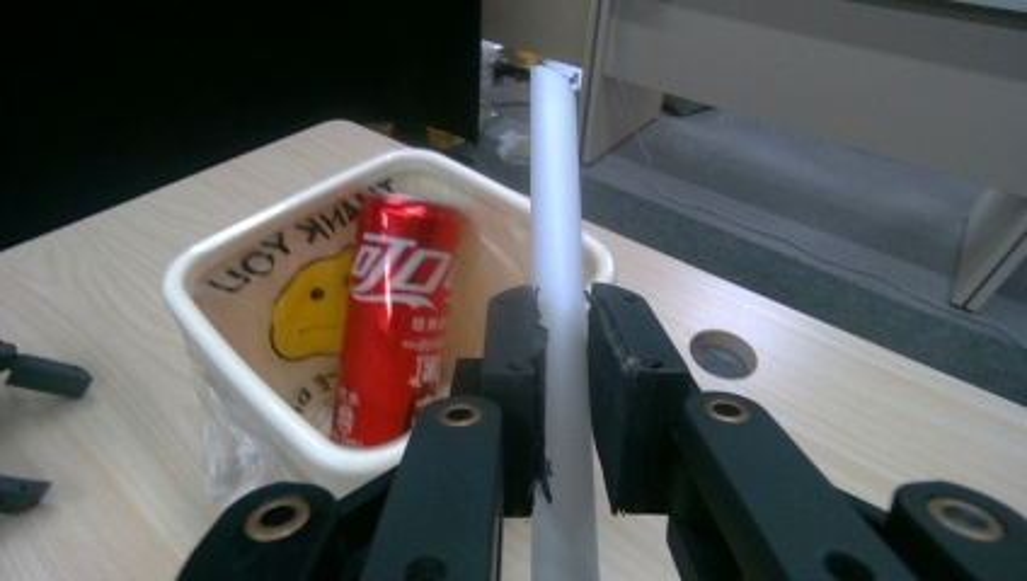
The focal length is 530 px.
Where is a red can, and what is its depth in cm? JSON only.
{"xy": [408, 228], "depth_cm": 26.8}
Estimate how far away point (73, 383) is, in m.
0.343
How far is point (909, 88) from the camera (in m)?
1.220
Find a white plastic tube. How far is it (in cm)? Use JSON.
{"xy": [567, 453], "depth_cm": 8.8}
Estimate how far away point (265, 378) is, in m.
0.297
